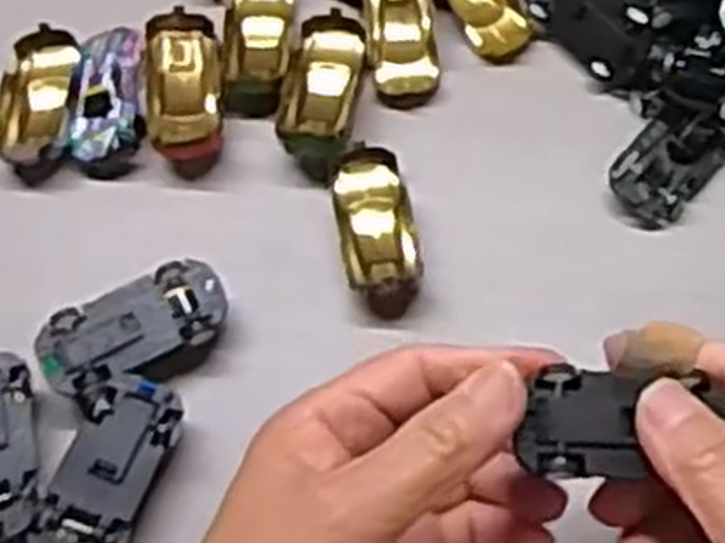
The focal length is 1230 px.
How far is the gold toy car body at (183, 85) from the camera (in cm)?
49.6
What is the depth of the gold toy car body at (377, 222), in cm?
46.6
